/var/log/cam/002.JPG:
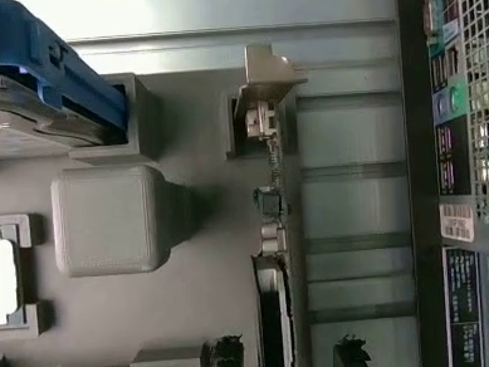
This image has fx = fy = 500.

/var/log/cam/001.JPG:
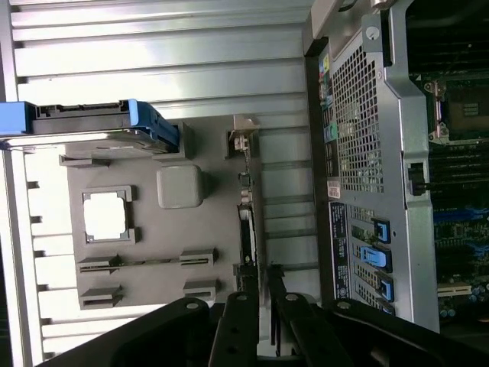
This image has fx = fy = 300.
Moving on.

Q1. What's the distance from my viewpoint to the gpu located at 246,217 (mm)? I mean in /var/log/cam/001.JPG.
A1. 269 mm.

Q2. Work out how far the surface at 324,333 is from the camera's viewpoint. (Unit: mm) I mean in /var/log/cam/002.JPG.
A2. 274 mm.

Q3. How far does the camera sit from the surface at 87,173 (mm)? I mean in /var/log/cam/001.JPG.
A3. 337 mm.

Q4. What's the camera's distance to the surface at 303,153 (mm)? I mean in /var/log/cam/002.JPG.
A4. 277 mm.

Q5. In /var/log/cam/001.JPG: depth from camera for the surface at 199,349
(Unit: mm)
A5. 98 mm.

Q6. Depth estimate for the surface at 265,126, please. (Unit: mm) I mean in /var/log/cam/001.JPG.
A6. 346 mm.

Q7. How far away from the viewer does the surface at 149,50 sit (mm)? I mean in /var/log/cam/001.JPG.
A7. 343 mm.

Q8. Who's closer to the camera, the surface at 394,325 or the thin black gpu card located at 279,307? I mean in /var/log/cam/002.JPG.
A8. The thin black gpu card located at 279,307.

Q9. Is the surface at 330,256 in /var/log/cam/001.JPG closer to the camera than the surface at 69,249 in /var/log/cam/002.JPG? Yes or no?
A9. No.

